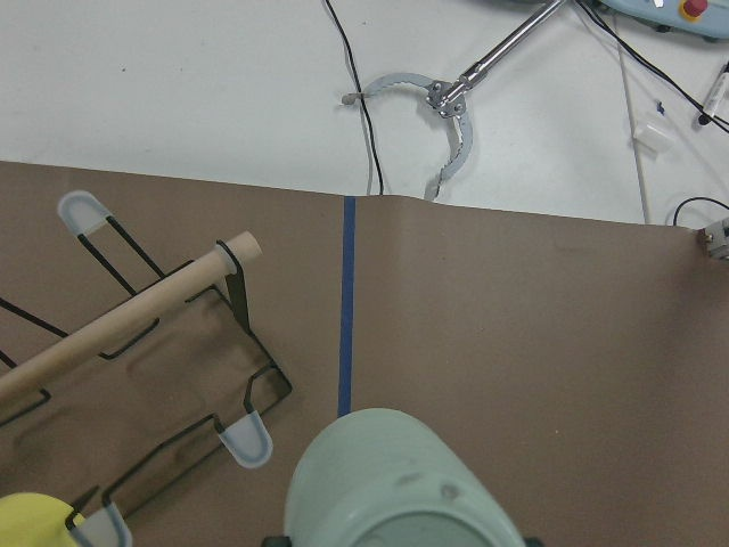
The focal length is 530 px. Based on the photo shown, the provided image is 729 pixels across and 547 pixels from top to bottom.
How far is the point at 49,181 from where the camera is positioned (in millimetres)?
422

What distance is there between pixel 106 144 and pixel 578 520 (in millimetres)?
570

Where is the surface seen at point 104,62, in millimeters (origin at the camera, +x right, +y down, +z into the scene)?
(-285, -235, 578)

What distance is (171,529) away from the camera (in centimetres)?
36.9

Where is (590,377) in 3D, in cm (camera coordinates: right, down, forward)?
(20.1, 9.0, 47.1)

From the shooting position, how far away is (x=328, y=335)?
434 mm

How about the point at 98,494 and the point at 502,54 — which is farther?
the point at 502,54

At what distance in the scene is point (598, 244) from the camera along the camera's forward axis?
20.22 inches

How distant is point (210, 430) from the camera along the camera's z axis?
392 mm

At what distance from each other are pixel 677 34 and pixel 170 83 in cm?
71.5

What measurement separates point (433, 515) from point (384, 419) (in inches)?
2.41

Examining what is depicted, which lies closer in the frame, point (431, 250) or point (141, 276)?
point (141, 276)

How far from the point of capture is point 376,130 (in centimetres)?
62.5

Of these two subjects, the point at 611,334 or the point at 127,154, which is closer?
the point at 611,334

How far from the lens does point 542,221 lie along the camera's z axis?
508 mm

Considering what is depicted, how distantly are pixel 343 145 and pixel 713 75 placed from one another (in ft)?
1.876

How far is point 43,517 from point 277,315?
20.9 centimetres

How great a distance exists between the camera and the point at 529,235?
0.500m

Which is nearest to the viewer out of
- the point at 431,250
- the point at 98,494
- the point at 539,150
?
the point at 98,494

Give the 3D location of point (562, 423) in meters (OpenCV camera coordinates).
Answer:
(0.169, 0.126, 0.454)

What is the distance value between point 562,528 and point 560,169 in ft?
1.379

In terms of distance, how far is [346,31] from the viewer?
2.154 feet

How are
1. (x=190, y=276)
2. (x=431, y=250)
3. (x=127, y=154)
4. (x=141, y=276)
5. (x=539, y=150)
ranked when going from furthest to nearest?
(x=539, y=150)
(x=127, y=154)
(x=431, y=250)
(x=141, y=276)
(x=190, y=276)
